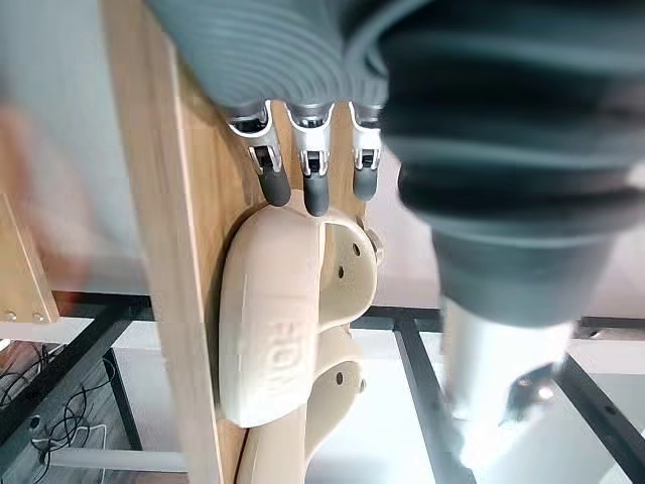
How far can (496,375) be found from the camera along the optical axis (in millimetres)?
70

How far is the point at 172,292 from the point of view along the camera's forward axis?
73 mm

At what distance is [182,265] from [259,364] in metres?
0.047

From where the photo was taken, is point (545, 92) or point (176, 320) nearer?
point (545, 92)

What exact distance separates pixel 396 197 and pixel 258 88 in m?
0.292

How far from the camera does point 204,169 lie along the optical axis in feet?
0.225

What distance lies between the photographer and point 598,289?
0.441 meters

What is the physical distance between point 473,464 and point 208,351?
9.4 cm

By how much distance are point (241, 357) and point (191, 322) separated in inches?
1.13

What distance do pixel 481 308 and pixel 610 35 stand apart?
46 mm

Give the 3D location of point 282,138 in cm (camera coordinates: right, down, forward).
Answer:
(-2.7, -6.2, 16.9)

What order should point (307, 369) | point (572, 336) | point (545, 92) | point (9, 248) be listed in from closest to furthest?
1. point (545, 92)
2. point (307, 369)
3. point (9, 248)
4. point (572, 336)

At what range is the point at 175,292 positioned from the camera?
0.073 m

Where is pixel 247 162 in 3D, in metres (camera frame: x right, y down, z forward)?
(-0.032, -0.034, 0.116)

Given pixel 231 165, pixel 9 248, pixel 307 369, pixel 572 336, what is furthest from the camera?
pixel 572 336

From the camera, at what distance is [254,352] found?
0.100 m

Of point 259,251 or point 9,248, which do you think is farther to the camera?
point 9,248

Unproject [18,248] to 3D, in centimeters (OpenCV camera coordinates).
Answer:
(-32.6, -0.2, 31.4)

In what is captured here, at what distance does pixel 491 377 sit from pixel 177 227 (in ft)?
0.257

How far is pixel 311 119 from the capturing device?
0.108 meters

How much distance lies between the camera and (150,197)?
0.063 metres

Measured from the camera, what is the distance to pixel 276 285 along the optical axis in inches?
4.26

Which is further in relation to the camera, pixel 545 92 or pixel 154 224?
pixel 154 224
